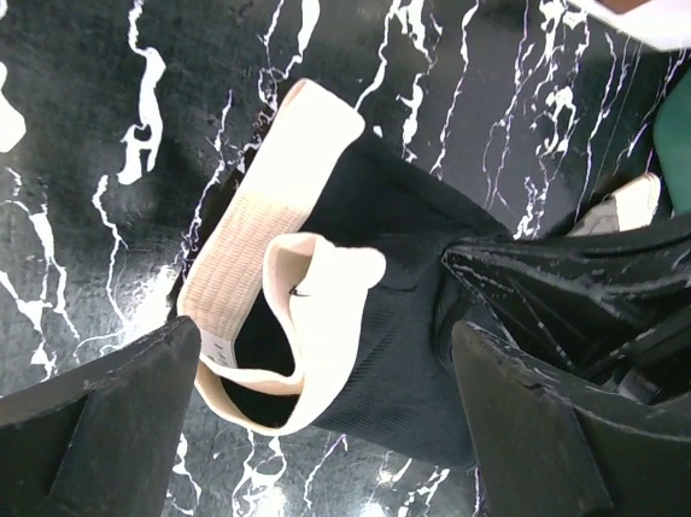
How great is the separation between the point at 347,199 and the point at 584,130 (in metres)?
0.189

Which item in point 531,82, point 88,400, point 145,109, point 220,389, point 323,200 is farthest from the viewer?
point 531,82

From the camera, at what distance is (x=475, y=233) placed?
0.272 meters

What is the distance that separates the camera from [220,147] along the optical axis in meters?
0.199

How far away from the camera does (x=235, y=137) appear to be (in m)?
0.202

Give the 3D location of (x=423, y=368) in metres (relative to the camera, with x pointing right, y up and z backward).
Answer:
(0.047, -0.066, -0.281)

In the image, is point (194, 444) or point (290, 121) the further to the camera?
point (194, 444)

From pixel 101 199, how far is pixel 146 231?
0.021 meters

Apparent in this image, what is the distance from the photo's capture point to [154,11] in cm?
17.5

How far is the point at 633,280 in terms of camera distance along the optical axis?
152 millimetres

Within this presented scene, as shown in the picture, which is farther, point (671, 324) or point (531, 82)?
point (531, 82)

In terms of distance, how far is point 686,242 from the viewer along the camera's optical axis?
14.7cm

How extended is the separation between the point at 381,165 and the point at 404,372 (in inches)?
4.74

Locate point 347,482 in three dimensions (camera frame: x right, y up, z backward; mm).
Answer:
(1, -141, -290)

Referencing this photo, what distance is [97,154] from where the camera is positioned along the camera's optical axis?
17.6cm

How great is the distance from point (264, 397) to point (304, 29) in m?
0.161

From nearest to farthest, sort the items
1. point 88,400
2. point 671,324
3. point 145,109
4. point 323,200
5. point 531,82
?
1. point 88,400
2. point 671,324
3. point 145,109
4. point 323,200
5. point 531,82

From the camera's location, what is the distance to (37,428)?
0.065 meters

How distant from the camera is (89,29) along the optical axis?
0.165 meters

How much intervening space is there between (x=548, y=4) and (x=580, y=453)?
278 millimetres

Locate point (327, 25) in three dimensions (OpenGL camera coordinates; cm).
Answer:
(-0.8, 10.4, -21.0)

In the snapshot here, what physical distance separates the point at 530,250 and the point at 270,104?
0.128 m

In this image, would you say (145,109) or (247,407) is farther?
(247,407)
